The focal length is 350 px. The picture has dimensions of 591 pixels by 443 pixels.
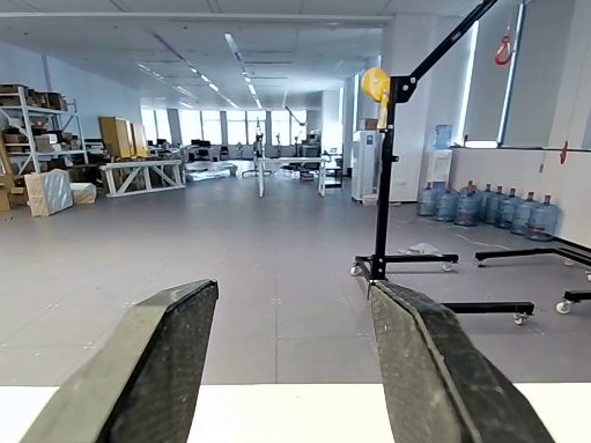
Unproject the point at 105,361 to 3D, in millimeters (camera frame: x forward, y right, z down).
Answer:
(59, -33, 24)

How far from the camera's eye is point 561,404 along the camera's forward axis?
395mm

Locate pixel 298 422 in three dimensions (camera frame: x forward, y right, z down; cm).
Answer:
(37.5, 0.4, 22.8)

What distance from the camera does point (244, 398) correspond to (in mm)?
415

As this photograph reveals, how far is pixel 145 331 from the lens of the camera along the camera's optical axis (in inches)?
2.57

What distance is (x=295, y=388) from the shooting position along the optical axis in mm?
431

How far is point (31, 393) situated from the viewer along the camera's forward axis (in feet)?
1.398

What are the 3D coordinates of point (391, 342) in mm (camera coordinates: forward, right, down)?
(80, 23, 29)

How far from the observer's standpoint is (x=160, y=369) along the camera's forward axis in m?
0.064

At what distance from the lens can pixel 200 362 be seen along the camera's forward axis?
3.33 inches

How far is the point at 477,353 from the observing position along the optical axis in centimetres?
6.1

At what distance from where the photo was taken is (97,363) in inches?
2.29

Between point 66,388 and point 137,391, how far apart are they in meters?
0.011
